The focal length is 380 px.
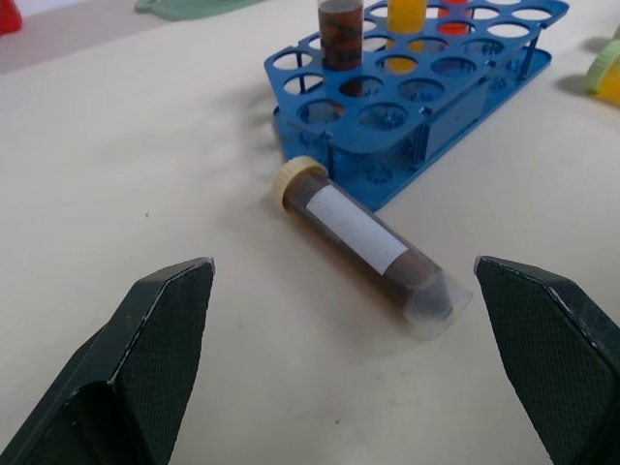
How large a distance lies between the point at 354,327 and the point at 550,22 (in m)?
0.26

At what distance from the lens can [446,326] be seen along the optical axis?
17.0 centimetres

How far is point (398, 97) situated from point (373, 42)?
10.7 cm

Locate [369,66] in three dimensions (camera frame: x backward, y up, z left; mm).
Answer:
(-252, 112, -39)

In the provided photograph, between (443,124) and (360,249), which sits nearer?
(360,249)

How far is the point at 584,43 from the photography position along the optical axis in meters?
0.33

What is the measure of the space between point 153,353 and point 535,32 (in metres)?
0.31

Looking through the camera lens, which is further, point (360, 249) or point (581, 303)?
point (360, 249)

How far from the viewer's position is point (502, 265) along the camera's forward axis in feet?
0.29

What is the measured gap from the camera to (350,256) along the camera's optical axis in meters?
0.18

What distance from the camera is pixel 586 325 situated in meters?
0.06

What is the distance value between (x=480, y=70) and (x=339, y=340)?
0.19 metres

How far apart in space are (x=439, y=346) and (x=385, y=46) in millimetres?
237

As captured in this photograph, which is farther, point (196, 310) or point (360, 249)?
point (360, 249)

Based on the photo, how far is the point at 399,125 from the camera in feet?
0.69

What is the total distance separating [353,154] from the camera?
197mm

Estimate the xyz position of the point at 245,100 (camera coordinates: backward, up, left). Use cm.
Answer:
(-32.2, 11.4, 5.6)

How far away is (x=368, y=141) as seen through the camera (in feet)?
0.66

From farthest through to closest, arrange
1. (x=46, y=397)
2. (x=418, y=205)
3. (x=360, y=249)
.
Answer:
1. (x=418, y=205)
2. (x=360, y=249)
3. (x=46, y=397)

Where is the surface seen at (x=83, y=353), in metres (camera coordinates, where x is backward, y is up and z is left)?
(-0.060, -0.019, 0.037)

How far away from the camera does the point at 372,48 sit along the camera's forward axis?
295mm

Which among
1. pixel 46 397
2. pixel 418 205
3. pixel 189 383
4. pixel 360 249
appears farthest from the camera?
pixel 418 205

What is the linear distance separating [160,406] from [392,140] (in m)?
0.17
